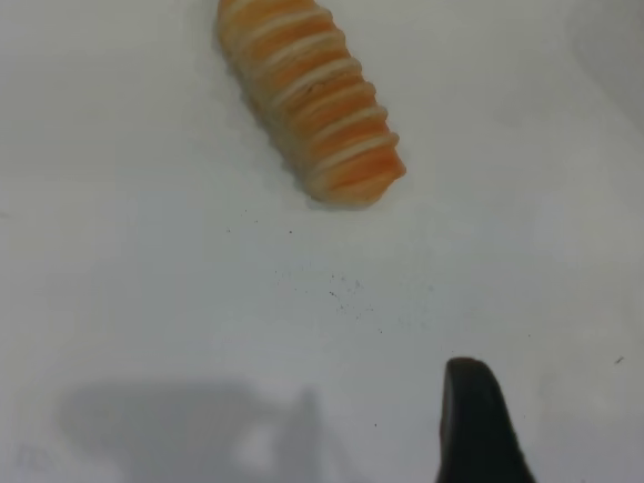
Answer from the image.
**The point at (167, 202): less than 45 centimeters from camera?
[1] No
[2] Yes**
[2]

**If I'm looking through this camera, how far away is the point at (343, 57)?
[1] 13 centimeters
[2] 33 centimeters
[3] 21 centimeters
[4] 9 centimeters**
[2]

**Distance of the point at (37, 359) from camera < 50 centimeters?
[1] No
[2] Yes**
[2]

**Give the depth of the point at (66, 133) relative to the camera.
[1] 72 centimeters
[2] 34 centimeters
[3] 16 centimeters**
[2]

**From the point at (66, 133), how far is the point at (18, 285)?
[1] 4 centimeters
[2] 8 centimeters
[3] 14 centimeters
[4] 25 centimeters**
[2]

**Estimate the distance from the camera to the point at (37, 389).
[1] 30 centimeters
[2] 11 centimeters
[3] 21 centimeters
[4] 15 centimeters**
[1]

